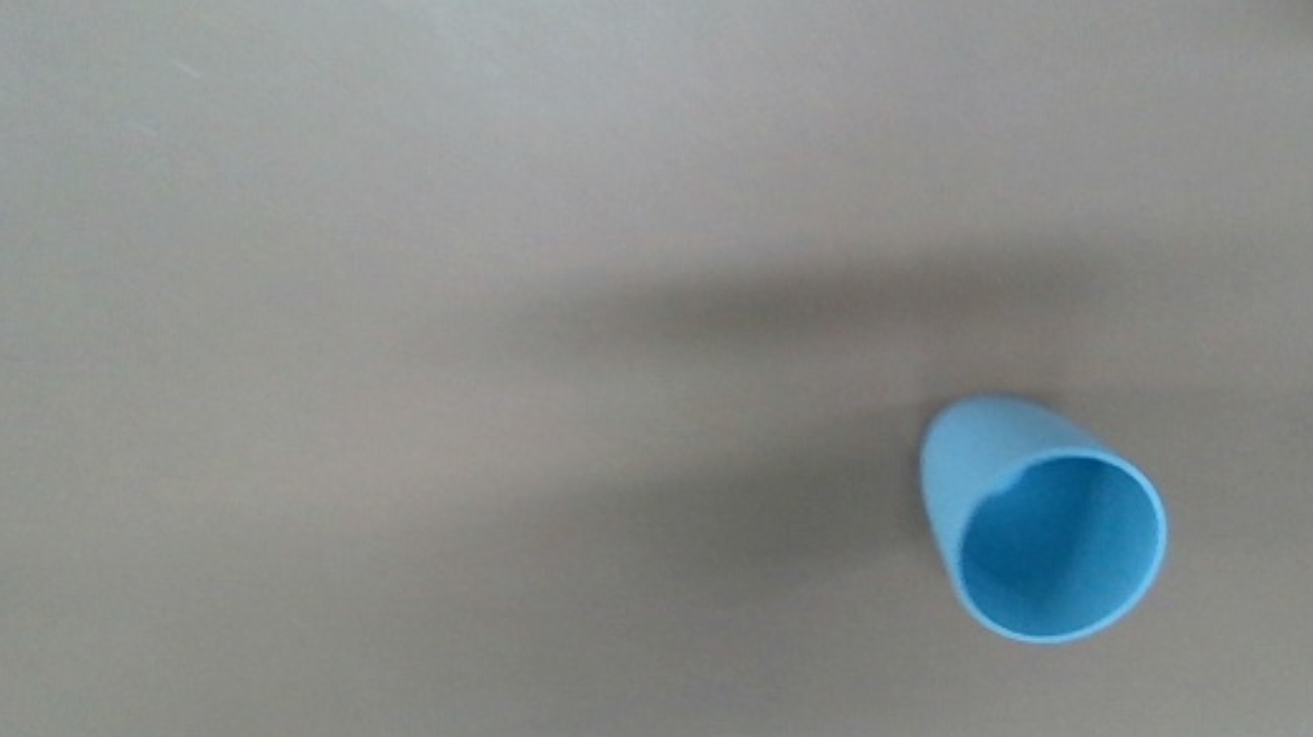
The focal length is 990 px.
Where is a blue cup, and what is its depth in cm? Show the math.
Pixel: (1045, 578)
Opposite edges: (923, 449), (1136, 599)
Span in the image = √((1136 - 923)² + (599 - 449)²) = 261 px
Real span ≈ 10.6 cm
Distance from the camera = focal length × real span / span in the image = 990 × 10.6 / 261 = 40.2 cm
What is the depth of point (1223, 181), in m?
0.41
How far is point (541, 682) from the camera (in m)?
0.49
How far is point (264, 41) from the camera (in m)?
0.38
